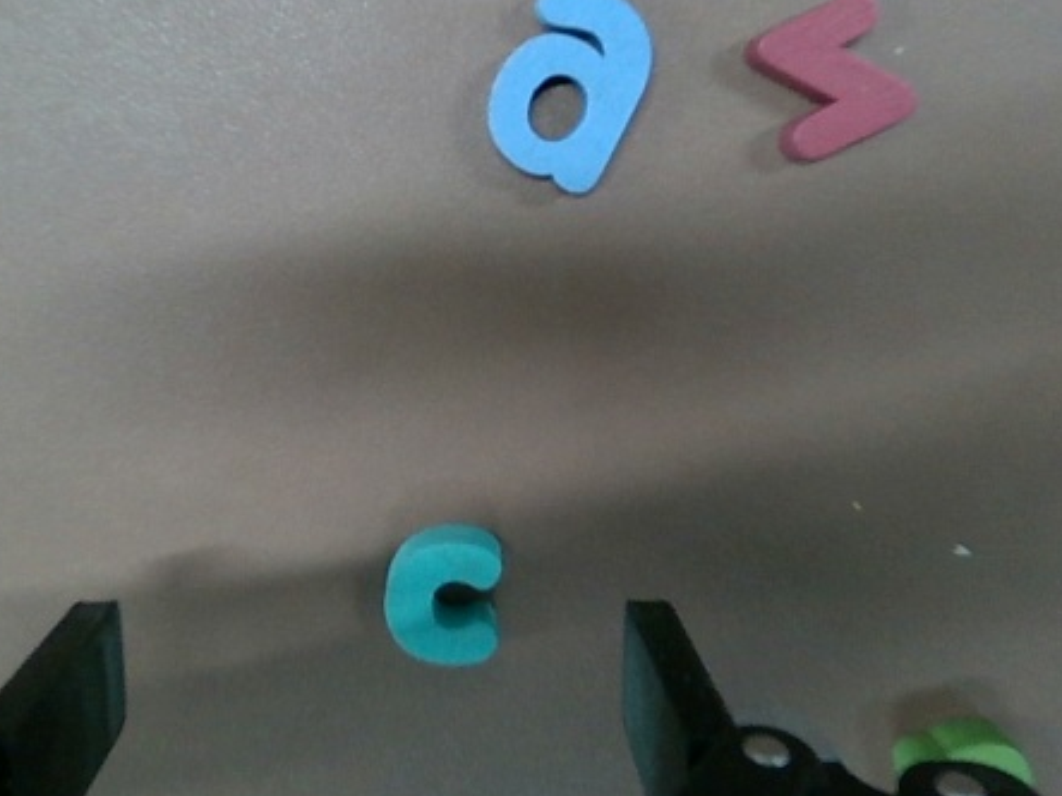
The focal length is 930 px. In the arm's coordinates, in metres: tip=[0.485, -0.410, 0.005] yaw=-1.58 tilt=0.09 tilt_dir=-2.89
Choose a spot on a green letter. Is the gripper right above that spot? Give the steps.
Green letter: pixel (957, 742)
Where the gripper would land: (375, 595)
Gap right in the image ~ 0.113 m
Gap up in the image ~ -0.035 m
Image right, in the arm's axes = (cos(yaw), sin(yaw)) = (cos(-1.58), sin(-1.58)) = (-0.009, -1.000)
Image up, in the arm's axes = (-sin(yaw), cos(yaw)) = (1.000, -0.009)
Move = gap right * image right + gap up * image up = 0.113 * (-0.009, -1.000) + (-0.035) * (1.000, -0.009) = (-0.036, -0.113) m
Goal = tip + move = (0.485, -0.410) + (-0.036, -0.113) = (0.449, -0.523) m
Distance to move = sqrt((-0.036)**2 + (-0.113)**2) = 0.119 m
Lined up (within 0.02 m)? 0.119 >= 0.02, so no
